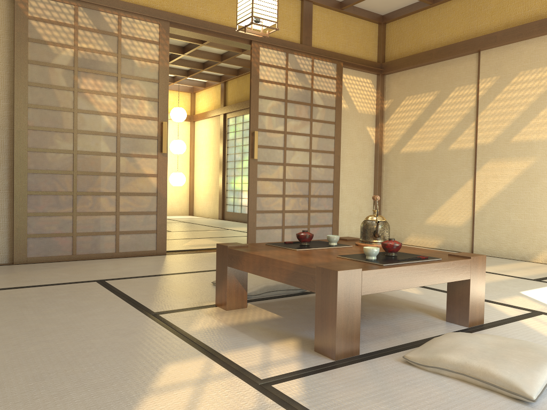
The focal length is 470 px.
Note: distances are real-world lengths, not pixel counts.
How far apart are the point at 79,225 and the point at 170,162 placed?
6.91 m

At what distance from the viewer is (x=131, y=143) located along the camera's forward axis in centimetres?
441

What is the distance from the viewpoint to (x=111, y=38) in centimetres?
428

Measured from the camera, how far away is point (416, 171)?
5.93 metres

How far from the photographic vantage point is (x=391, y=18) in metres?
6.13

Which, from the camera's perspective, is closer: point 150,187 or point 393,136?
point 150,187

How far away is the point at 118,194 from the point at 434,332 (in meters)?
3.13

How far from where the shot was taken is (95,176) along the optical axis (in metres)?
4.25

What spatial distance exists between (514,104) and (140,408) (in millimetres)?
4797

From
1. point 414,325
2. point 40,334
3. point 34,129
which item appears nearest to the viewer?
point 40,334

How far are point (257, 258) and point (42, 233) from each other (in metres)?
2.55

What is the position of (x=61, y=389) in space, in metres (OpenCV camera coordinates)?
(-0.68, 0.59, 1.52)

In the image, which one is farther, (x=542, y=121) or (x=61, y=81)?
(x=542, y=121)

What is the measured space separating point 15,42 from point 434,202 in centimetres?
463

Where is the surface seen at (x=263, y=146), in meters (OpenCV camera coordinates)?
(-0.11, -0.65, 5.24)

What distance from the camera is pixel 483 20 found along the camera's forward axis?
516 centimetres

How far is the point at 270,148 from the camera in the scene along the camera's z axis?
529cm

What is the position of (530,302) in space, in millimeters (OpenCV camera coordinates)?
(1567, 597, 2886)

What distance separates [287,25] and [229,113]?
14.6ft

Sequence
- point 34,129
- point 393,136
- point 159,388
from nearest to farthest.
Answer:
point 159,388 → point 34,129 → point 393,136

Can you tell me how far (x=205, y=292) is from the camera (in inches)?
117

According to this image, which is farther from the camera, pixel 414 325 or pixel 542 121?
pixel 542 121

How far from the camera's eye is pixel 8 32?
3906 mm
